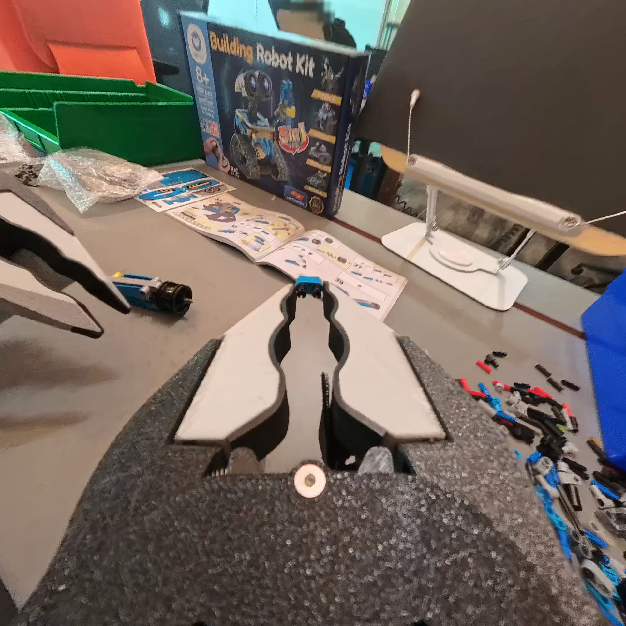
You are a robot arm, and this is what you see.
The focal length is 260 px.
**Question:** Please determine how far apart the small blue brick at (308, 284) and the spot at pixel (284, 74) are. I need it in millimeters. Digits only.
**Answer:** 407

**Question:** Give the depth of the small blue brick at (308, 284) relative to the camera. I need it in millimeters. Digits only.
**Answer:** 147

**Question:** Kindly provide the distance between the spot at pixel (387, 46) and the spot at pixel (55, 261). I need it in millimeters. Digits only.
**Answer:** 4477

**Question:** Which of the spot at pixel (219, 63) or the spot at pixel (590, 210) is the shorter distance from the camera?
**Answer:** spot at pixel (590, 210)

